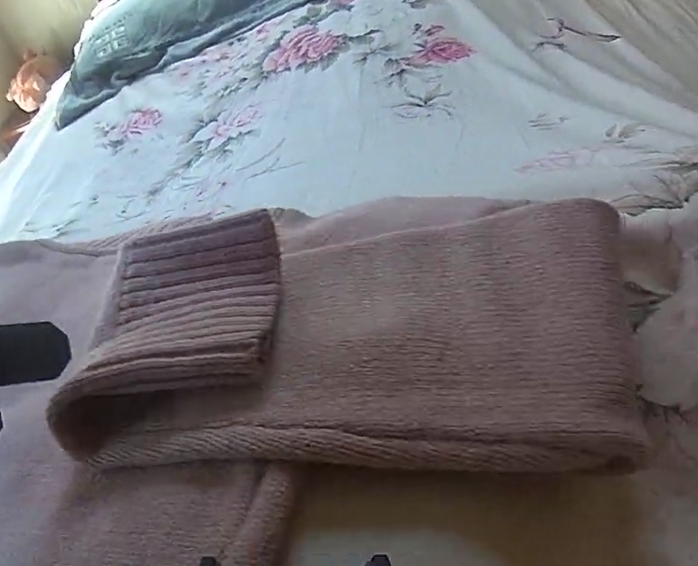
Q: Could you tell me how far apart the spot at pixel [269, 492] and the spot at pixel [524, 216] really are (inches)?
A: That's roughly 5.6 in.
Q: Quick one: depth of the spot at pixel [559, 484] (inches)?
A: Close to 7.1 in.
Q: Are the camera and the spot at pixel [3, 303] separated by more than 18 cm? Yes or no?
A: yes
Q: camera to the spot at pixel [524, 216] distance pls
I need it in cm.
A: Its depth is about 21.3 cm.
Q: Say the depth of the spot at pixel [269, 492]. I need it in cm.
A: Approximately 16.0 cm.
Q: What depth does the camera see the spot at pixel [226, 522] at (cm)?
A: Close to 15.5 cm.
